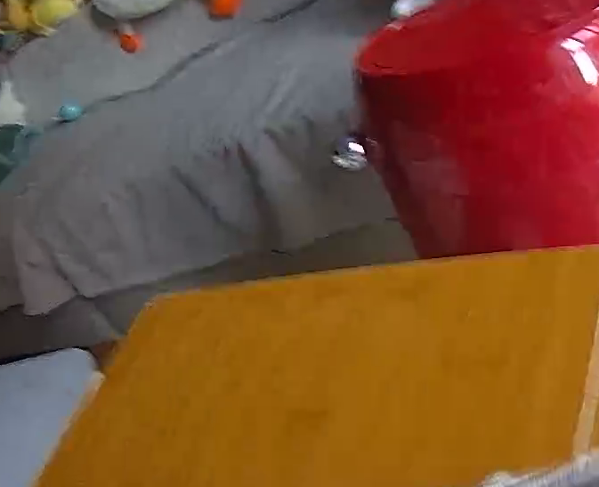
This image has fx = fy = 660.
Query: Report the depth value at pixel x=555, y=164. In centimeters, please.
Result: 42.5 cm
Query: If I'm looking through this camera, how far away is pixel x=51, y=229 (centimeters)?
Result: 129.0 cm
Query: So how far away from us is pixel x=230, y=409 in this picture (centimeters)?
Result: 28.1 cm
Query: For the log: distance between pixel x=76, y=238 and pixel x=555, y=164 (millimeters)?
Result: 1038 mm
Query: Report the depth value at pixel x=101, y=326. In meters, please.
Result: 1.417 m
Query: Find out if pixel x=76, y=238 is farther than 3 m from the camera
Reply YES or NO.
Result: NO
